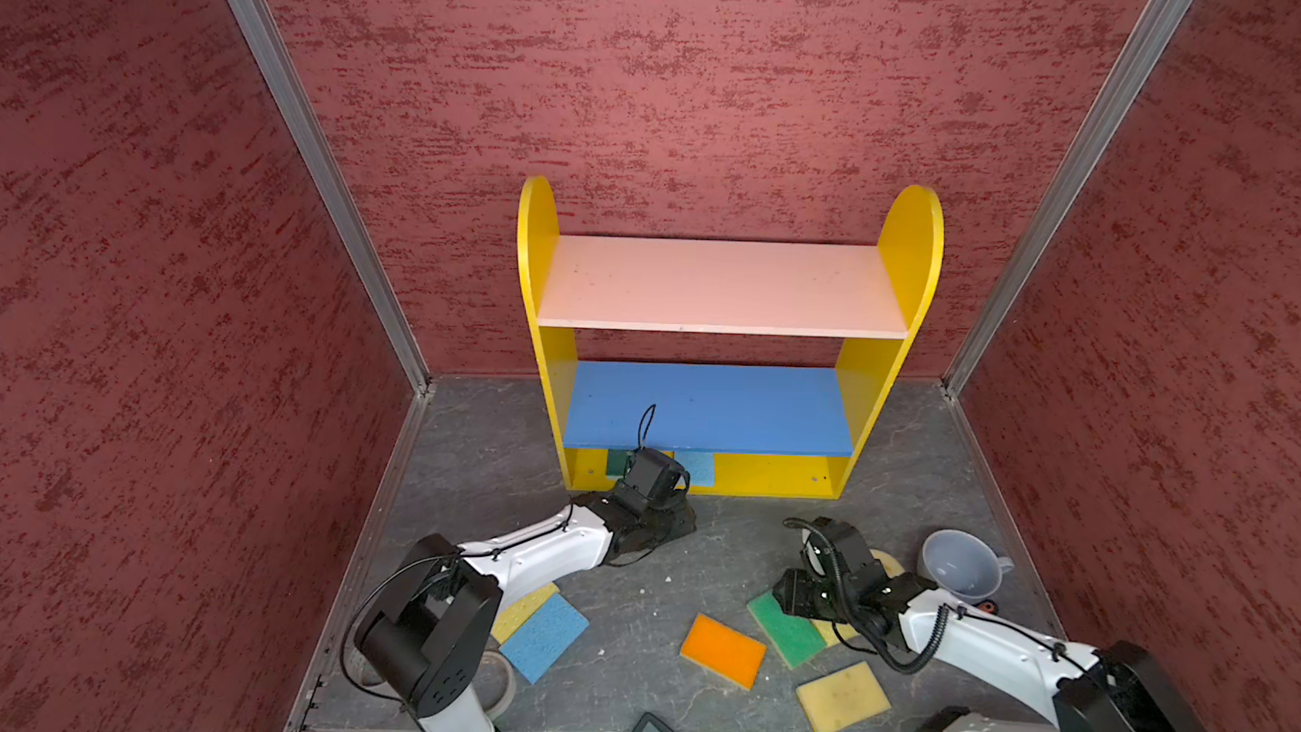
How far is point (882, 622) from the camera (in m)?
0.634
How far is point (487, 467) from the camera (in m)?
1.088
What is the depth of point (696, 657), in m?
0.849
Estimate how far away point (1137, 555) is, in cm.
79.0
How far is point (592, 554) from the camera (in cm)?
62.1
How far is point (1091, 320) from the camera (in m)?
0.886
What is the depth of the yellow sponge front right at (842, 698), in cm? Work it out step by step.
Edges: (806, 713), (879, 684)
Actual size ≈ 11.7 cm
Size in pixels = √((879 − 806)² + (713 − 684)²) = 79 px
Focal length ≈ 560 px
Distance from the camera = focal length × actual size / size in pixels = 560 × 11.7 / 79 = 82.9 cm
